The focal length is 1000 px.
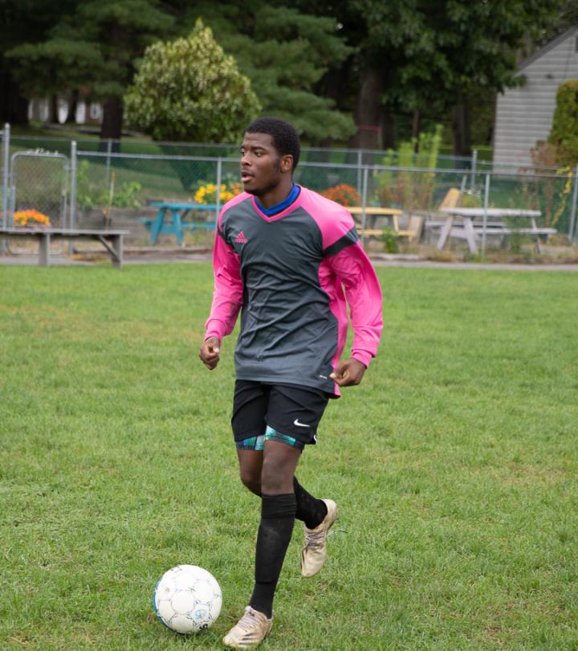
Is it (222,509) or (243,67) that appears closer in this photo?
(222,509)

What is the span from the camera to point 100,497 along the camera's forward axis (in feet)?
16.9

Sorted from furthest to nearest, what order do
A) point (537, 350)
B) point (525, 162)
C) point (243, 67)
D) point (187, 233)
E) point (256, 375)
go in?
point (525, 162)
point (243, 67)
point (187, 233)
point (537, 350)
point (256, 375)

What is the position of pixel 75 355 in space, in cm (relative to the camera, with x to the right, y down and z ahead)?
(-186, 26, 873)

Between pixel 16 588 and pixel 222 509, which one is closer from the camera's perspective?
pixel 16 588

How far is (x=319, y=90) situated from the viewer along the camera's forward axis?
139 ft

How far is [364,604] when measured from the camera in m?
3.97

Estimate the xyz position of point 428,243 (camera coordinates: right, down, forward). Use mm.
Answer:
(2780, -1627, 20000)

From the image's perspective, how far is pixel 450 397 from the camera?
7.71 m

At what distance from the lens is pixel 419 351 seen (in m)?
9.55

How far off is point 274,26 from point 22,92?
30.7ft

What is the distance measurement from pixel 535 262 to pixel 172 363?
11961mm

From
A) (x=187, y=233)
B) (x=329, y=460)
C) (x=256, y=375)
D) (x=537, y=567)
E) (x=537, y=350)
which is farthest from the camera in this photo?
(x=187, y=233)

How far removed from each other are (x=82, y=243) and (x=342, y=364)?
49.4 feet

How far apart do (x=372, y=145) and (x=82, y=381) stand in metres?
27.2

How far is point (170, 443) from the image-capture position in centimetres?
615

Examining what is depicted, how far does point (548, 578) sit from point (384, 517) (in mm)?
951

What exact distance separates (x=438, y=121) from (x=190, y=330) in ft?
205

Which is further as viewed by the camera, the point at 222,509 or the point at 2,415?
the point at 2,415

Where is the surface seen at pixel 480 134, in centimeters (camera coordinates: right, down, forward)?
(1443, -1437, 7550)

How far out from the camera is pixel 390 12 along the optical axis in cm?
3155

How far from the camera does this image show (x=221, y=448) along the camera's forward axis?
241 inches

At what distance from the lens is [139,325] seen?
407 inches
